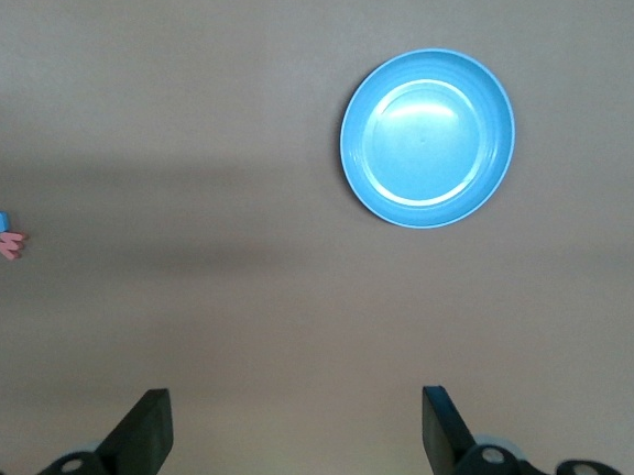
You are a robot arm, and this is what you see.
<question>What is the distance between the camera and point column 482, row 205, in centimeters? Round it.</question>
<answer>51 centimeters</answer>
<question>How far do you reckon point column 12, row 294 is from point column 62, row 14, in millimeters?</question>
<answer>336 millimeters</answer>
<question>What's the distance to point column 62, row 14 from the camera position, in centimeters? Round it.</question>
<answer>45 centimeters</answer>
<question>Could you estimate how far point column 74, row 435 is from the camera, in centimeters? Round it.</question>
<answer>59 centimeters</answer>
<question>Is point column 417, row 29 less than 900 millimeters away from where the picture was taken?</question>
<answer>yes</answer>
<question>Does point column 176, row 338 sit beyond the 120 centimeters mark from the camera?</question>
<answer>no</answer>
